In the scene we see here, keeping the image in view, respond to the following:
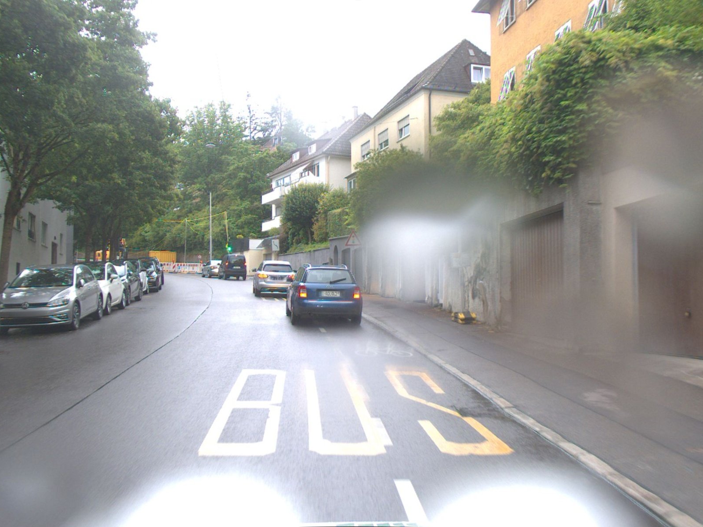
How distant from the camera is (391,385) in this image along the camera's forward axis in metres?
9.09

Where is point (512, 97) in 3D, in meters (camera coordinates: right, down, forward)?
(3.19, -3.13, 14.01)

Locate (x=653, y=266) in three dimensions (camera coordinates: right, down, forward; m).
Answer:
(4.61, 0.04, 10.82)

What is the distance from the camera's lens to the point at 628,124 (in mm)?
11532

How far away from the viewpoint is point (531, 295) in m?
14.6

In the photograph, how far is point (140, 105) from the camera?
2064 cm

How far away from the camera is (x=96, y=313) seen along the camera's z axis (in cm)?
1870

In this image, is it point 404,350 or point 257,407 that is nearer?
point 257,407

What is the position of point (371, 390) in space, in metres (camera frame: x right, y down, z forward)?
(0.24, 1.48, 8.66)

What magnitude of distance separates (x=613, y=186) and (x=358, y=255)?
80.7ft

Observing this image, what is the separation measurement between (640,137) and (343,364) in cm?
593

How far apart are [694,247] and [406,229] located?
1327 cm

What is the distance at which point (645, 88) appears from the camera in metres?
11.4

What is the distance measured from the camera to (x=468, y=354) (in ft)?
39.2

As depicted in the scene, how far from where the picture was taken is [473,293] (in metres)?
18.0

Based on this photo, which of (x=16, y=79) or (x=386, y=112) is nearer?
(x=16, y=79)

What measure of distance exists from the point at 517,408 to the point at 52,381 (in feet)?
19.3

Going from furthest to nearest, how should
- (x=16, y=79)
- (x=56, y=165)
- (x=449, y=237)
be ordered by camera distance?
(x=56, y=165)
(x=449, y=237)
(x=16, y=79)

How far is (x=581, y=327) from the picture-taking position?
460 inches

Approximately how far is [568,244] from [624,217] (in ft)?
3.62

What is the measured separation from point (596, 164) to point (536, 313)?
146 inches

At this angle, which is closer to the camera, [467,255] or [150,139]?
[467,255]

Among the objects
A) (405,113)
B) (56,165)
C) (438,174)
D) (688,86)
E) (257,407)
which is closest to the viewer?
(257,407)
